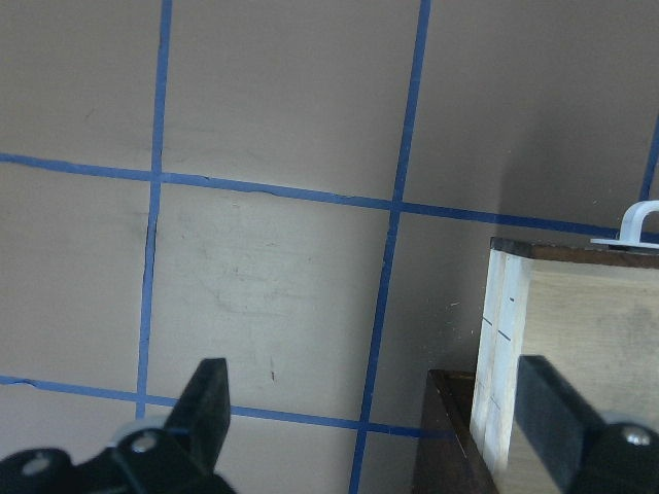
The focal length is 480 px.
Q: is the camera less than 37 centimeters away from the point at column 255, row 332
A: No
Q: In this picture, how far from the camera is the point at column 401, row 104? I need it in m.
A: It's roughly 0.458 meters from the lens.
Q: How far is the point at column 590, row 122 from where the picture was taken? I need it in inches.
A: 18.0 inches from the camera.
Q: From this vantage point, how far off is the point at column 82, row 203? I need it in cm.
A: Looks like 47.7 centimeters.
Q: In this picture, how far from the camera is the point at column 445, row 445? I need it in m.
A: 0.404 meters from the camera.
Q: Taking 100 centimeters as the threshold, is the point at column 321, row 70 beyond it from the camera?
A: No
